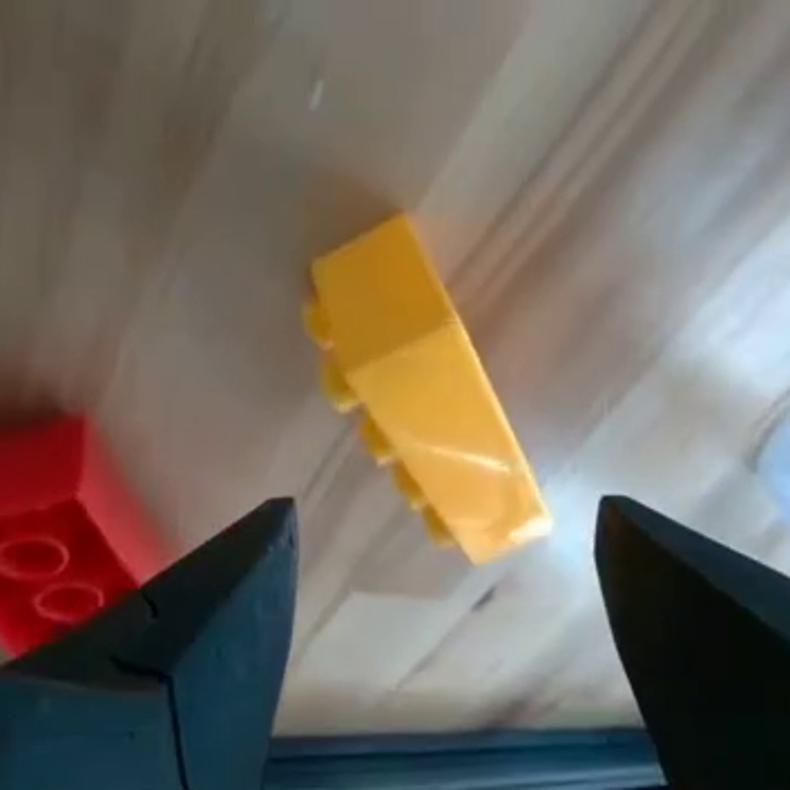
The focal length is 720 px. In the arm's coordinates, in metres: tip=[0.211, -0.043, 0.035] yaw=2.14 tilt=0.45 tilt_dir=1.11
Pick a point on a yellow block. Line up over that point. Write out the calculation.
Yellow block: pixel (429, 411)
Spot straight below the gripper: (419, 436)
Gap right in the image ≈ 0.002 m
Gap up in the image ≈ 0.006 m
Image right, in the arm's axes = (cos(yaw), sin(yaw)) = (cos(2.14), sin(2.14)) = (-0.539, 0.842)
Image up, in the arm's axes = (-sin(yaw), cos(yaw)) = (-0.842, -0.539)
Move = gap right × image right + gap up × image up = 0.002 × (-0.539, 0.842) + 0.006 × (-0.842, -0.539) = (-0.006, -0.002) m
Goal = tip + move = (0.211, -0.043) + (-0.006, -0.002) = (0.205, -0.045) m
Length of the move = √((-0.006)² + (-0.002)²) = 0.006 m
Lined up before the move (within 0.02 m)? 0.006 < 0.02, so yes
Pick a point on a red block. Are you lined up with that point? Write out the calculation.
Red block: pixel (16, 538)
Spot straight below the gripper: (419, 436)
Gap right in the image ≈ -0.071 m
Gap up in the image ≈ -0.015 m
Image right, in the arm's axes = (cos(yaw), sin(yaw)) = (cos(2.14), sin(2.14)) = (-0.539, 0.842)
Image up, in the arm's axes = (-sin(yaw), cos(yaw)) = (-0.842, -0.539)
Move = gap right × image right + gap up × image up = -0.071 × (-0.539, 0.842) + (-0.015) × (-0.842, -0.539) = (0.051, -0.052) m
Goal = tip + move = (0.211, -0.043) + (0.051, -0.052) = (0.262, -0.095) m
Length of the move = √(0.051² + (-0.052)²) = 0.073 m
Lined up (within 0.02 m)? 0.073 ≥ 0.02, so no
